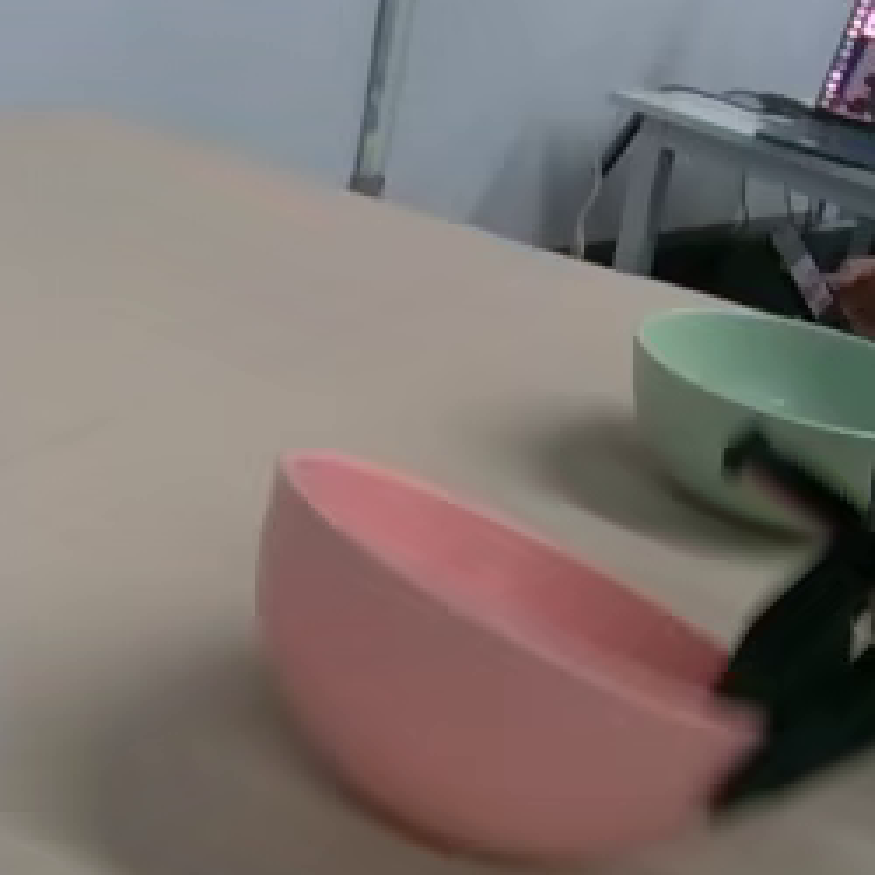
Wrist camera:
Relative to the camera, the pink bowl sits at a depth of 10 inches.
The pink bowl measures 4 inches across.
